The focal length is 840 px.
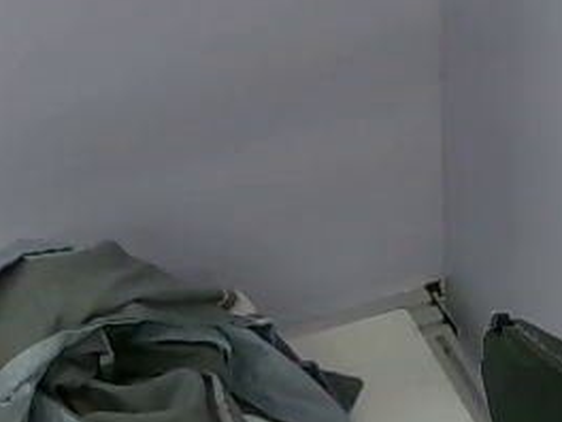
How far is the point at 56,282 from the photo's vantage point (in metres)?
0.517

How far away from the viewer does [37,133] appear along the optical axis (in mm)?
626

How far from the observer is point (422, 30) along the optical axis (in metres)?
0.674

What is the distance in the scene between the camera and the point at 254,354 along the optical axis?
607mm

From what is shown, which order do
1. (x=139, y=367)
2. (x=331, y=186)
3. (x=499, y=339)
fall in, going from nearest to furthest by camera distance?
(x=499, y=339)
(x=139, y=367)
(x=331, y=186)

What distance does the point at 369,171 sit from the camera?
739 millimetres

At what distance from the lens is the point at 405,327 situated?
2.677ft

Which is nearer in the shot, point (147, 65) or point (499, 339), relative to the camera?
point (499, 339)

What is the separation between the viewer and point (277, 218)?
739 millimetres

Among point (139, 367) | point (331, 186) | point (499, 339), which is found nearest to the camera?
point (499, 339)

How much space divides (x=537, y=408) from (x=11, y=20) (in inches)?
20.92

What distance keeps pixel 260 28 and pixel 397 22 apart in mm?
112

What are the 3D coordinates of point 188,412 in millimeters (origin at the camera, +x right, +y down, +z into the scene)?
(-55, 122, 493)

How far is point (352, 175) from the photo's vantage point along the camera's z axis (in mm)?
735

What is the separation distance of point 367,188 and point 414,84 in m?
0.105

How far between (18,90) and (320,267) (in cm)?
33.0

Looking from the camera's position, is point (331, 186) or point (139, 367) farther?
point (331, 186)

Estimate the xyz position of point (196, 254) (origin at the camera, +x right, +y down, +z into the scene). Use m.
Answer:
(-0.075, 0.040, 0.736)

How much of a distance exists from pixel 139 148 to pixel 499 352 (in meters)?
0.546

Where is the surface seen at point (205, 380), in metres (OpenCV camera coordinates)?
(-0.049, 0.112, 0.536)

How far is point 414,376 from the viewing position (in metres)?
0.763

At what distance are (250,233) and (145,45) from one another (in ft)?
0.673
